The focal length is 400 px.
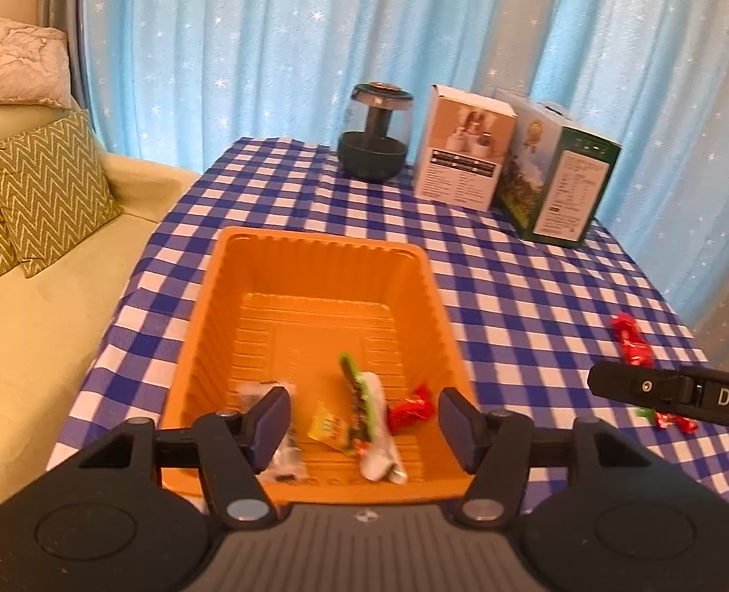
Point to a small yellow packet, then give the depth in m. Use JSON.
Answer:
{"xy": [330, 429], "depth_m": 0.292}

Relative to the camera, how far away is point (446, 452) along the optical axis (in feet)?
0.911

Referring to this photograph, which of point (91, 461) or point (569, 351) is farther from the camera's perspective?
point (569, 351)

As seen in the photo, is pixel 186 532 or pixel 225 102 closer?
pixel 186 532

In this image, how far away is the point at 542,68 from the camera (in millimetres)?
759

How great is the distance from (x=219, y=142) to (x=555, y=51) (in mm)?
921

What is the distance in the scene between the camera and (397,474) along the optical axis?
0.277m

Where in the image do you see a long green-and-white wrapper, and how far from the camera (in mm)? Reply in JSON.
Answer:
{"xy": [376, 415], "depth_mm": 304}

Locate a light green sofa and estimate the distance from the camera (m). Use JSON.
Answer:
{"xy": [28, 361], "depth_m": 0.627}

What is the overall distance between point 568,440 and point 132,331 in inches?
14.93

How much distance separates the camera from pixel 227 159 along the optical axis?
0.673 meters

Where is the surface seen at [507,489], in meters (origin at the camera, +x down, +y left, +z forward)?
(0.036, -0.026, 0.065)

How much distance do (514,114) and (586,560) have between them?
2.181 ft

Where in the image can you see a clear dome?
[374, 132]

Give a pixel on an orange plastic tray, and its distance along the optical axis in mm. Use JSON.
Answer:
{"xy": [323, 280], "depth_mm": 422}

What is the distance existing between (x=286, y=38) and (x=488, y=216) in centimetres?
66.2

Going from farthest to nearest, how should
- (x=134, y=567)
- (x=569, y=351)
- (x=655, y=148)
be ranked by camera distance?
(x=655, y=148)
(x=569, y=351)
(x=134, y=567)

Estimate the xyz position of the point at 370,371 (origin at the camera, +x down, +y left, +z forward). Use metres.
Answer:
(0.070, -0.005, 0.370)

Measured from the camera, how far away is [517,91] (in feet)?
2.348

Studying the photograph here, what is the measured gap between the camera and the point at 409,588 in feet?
0.141

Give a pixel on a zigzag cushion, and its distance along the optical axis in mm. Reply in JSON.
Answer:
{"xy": [44, 192], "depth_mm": 791}

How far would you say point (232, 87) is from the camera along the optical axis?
0.930 m

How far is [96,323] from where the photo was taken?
2.486 feet
